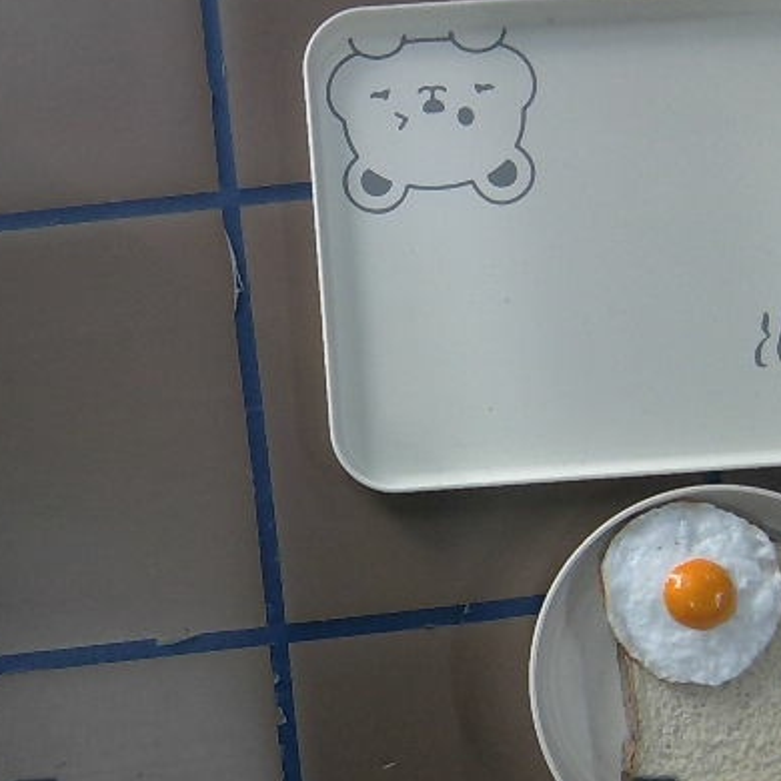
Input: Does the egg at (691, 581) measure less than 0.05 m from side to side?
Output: No
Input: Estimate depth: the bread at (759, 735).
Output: 0.467 m
